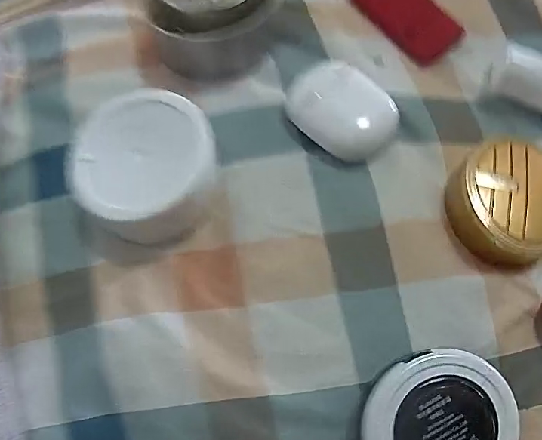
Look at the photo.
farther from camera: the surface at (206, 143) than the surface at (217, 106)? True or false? False
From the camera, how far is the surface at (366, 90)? Somewhere near 22.8 cm.
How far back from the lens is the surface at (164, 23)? 21.6 cm from the camera.
